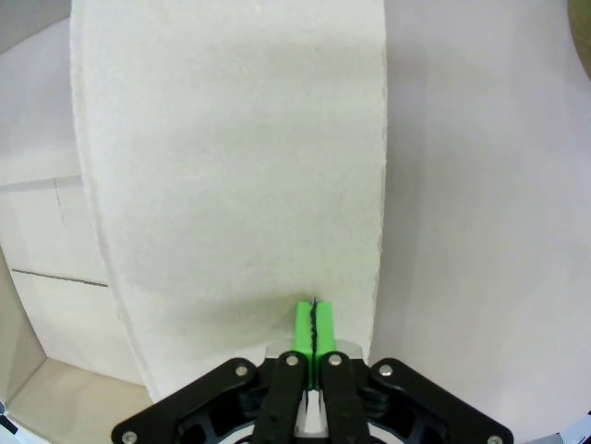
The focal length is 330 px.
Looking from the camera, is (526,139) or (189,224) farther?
(526,139)

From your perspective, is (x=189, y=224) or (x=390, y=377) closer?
(x=390, y=377)

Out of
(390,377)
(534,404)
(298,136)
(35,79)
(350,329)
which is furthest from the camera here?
(534,404)

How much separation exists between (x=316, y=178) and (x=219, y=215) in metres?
0.04

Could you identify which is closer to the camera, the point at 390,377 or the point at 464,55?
the point at 390,377

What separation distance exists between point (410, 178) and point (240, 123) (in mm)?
118

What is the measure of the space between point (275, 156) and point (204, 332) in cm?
8.5

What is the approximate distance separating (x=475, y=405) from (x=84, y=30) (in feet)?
1.30

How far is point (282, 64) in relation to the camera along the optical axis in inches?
4.24

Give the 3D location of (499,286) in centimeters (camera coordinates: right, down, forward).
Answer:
(15.0, 4.1, 21.1)

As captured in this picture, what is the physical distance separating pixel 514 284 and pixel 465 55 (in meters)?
0.17

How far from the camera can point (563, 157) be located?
0.559ft

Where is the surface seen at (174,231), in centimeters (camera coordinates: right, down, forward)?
(-4.8, 0.0, 12.4)

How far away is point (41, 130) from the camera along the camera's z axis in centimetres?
19.8

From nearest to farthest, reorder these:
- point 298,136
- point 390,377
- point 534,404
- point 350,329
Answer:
point 390,377 < point 298,136 < point 350,329 < point 534,404

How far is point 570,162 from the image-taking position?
17.1 centimetres

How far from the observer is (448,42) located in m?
0.16

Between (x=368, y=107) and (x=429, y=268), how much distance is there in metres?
0.14

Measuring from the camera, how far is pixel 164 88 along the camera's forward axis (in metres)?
0.10

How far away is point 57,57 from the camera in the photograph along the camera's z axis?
17.5 centimetres

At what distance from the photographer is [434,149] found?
0.598 ft

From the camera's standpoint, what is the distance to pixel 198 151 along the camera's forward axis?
11.5 centimetres

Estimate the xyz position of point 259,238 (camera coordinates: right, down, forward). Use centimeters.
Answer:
(-1.5, 0.3, 13.1)
